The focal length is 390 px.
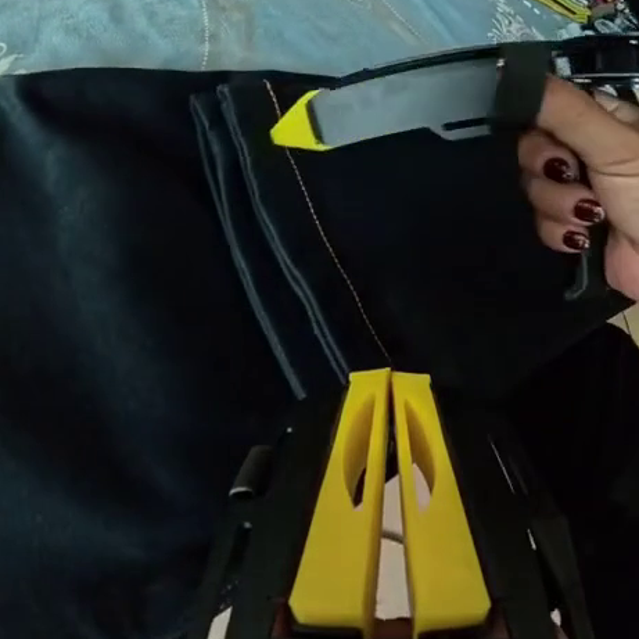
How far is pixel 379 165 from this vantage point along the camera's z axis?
31.3 centimetres

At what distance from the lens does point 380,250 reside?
11.48 inches

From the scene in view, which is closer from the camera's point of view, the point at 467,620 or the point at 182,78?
the point at 467,620

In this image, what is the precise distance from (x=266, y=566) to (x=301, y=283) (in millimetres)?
204

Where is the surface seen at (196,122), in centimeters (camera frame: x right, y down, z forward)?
(-9.5, -14.7, 27.1)

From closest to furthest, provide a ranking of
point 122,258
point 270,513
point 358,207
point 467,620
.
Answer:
point 467,620
point 270,513
point 122,258
point 358,207

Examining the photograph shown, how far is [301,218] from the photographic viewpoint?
276mm

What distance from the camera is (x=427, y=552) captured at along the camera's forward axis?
6.3 cm

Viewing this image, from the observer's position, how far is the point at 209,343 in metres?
0.229

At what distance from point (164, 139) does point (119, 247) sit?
8.9cm

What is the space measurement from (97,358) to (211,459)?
0.087m

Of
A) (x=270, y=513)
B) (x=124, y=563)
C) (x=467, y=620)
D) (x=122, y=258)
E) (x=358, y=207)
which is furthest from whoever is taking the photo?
(x=358, y=207)

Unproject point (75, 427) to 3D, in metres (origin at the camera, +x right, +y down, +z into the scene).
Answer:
(-0.138, 0.053, 0.191)

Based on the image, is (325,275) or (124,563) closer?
(124,563)

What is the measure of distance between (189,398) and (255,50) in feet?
1.059

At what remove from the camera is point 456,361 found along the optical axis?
288 millimetres

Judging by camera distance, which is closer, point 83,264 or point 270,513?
point 270,513

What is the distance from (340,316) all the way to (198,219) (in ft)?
0.373

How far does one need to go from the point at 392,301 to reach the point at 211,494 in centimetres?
17.9

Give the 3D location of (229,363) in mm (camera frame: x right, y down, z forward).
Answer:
(-54, 25, 229)

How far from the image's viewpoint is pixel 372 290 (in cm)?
27.9

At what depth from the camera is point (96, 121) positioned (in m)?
0.237

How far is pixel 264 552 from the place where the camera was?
67 millimetres
